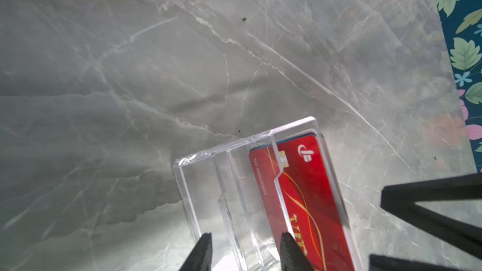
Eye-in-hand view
Input: Please say if the red credit card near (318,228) is on the left or right of the tool.
1: left
2: right
Output: 2
Input: How far does the hand have to reach forward to get level with the red credit card (cm)? Roughly is fine.
Output: 2 centimeters.
